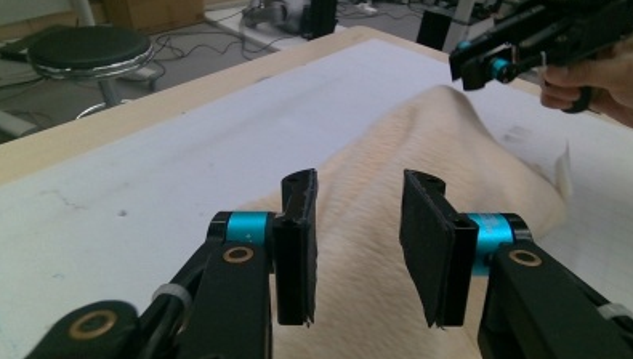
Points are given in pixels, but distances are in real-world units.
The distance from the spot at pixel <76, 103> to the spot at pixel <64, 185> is 1.504 m.
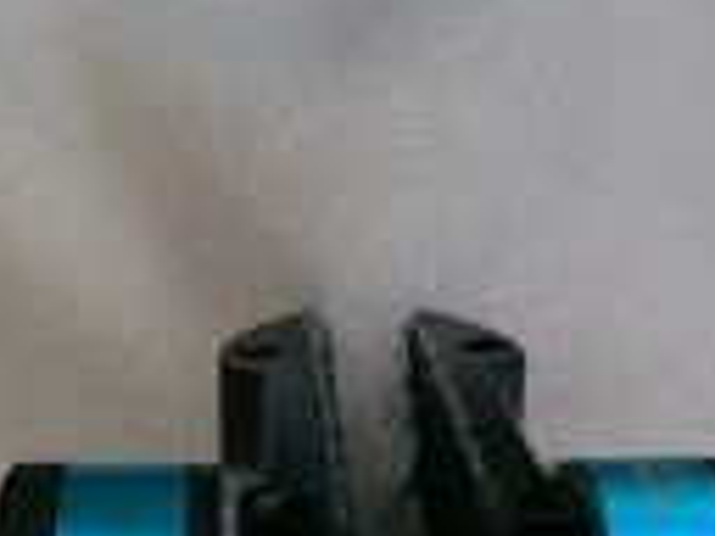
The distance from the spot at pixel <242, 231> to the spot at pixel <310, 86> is 0.026 m.
